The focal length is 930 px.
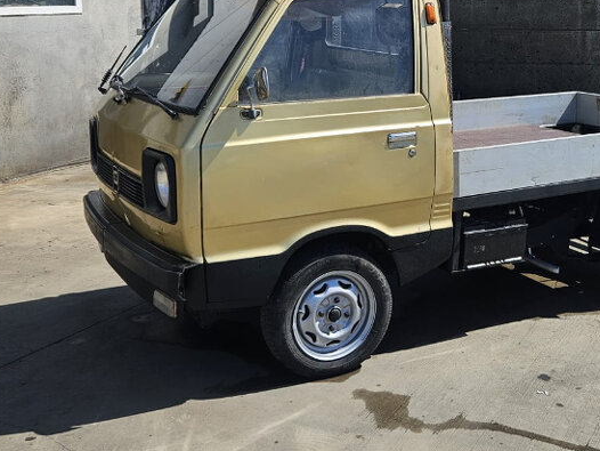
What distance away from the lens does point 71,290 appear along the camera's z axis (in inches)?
255

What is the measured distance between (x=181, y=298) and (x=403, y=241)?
1.20 metres

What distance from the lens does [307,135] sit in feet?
15.0

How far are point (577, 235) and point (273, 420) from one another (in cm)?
242

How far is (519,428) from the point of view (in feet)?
14.3

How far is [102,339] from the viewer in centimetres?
564

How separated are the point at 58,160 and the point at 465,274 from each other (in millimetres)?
5493

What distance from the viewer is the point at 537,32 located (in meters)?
9.84

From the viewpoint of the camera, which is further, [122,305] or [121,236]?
[122,305]

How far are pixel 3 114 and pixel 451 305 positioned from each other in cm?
560

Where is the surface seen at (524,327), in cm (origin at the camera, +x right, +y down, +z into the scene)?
(138, 63, 565)

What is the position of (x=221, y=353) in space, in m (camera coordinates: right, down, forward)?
(-0.42, 0.71, 5.37)

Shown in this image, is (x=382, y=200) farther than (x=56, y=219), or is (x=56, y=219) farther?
(x=56, y=219)

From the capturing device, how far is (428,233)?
5.00m

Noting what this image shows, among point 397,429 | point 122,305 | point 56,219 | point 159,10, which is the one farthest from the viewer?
point 159,10

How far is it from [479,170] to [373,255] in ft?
2.49

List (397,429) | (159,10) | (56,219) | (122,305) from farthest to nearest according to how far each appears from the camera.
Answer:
1. (159,10)
2. (56,219)
3. (122,305)
4. (397,429)

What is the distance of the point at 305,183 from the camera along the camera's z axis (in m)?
4.60

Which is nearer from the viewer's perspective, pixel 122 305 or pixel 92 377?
pixel 92 377

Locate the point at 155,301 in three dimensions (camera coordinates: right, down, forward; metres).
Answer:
(-0.70, 0.37, 4.77)

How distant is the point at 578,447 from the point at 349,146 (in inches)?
71.0

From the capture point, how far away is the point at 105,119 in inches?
209

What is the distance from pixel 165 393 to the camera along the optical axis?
493 centimetres
